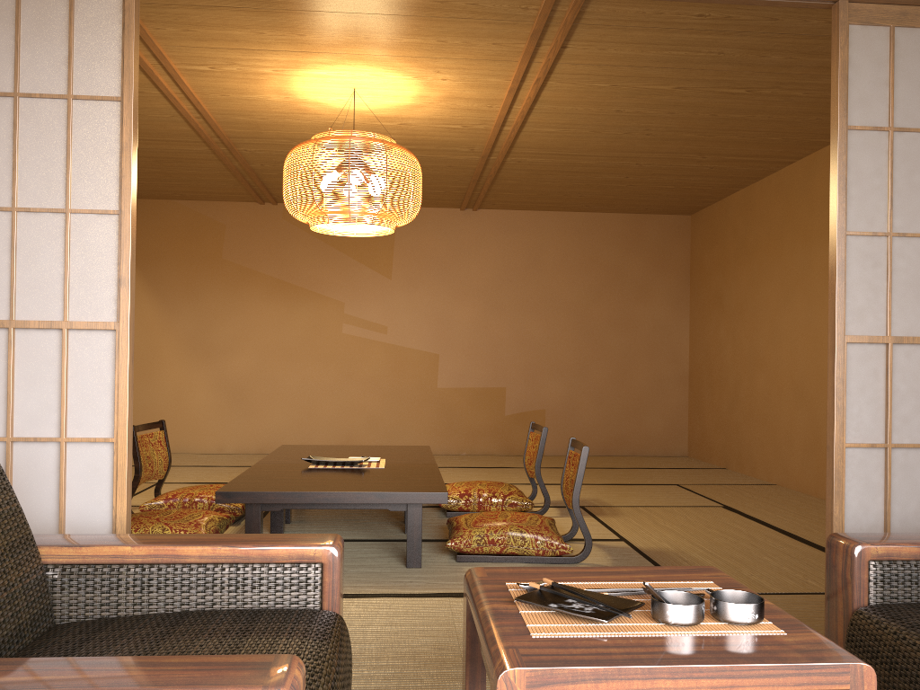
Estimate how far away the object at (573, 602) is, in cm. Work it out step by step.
Edges: (525, 593), (631, 616)
Real size ≈ 18.1 cm
Size in pixels = √((631 - 525)² + (616 - 593)²) = 108 px
Focal length ≈ 800 px
Distance = focal length × real size / size in pixels = 800 × 18.1 / 108 = 134.1 cm
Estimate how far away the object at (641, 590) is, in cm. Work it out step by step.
Edges: (587, 590), (692, 590)
Real size ≈ 19.2 cm
Size in pixels = 692 - 587 = 105 px
Distance = focal length × real size / size in pixels = 800 × 19.2 / 105 = 146.3 cm
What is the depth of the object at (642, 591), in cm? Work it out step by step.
Edges: (602, 591), (706, 591)
Real size ≈ 18.8 cm
Size in pixels = 706 - 602 = 104 px
Distance = focal length × real size / size in pixels = 800 × 18.8 / 104 = 144.6 cm
